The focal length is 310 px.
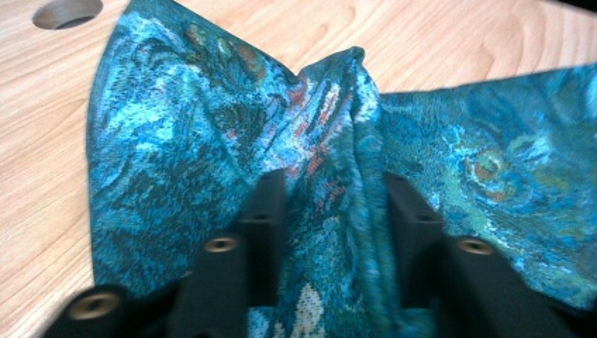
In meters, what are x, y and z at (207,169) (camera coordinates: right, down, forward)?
(-0.030, 0.000, 0.101)

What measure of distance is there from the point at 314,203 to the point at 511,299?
0.047 metres

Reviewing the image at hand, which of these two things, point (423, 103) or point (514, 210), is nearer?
point (514, 210)

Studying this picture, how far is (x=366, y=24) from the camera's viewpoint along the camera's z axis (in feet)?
0.724

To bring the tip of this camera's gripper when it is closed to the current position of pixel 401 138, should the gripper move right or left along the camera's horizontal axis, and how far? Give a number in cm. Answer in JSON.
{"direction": "right", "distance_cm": 3.1}

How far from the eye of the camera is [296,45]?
0.207 metres

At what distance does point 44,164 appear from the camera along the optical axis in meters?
0.154

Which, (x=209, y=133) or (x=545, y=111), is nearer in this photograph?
(x=209, y=133)

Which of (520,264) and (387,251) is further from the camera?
(520,264)

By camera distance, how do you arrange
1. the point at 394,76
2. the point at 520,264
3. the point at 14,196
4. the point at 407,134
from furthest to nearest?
the point at 394,76, the point at 14,196, the point at 407,134, the point at 520,264

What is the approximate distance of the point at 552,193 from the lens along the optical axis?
108mm

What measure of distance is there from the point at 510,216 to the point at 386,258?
0.061 metres

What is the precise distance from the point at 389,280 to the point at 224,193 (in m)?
0.057

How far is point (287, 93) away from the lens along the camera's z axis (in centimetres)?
10.9

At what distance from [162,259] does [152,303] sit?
0.036m

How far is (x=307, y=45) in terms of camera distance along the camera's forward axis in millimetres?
207

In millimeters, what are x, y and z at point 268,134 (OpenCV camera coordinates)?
(-10, -12, 103)

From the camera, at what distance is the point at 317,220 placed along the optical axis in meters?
0.080

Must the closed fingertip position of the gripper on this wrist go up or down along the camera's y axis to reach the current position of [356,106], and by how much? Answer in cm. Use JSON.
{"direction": "up", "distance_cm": 2.6}

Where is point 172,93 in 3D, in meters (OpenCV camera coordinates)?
(-0.041, -0.025, 0.099)

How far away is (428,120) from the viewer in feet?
0.398

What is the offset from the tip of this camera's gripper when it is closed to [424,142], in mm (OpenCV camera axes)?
(38, -18, 3)

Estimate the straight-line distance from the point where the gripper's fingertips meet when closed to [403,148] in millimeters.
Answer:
34

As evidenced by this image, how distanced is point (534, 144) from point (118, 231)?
6.02 inches

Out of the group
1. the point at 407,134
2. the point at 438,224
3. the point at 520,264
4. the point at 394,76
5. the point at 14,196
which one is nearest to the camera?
the point at 438,224

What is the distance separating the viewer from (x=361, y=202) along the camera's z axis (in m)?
0.077

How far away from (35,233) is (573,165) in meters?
0.223
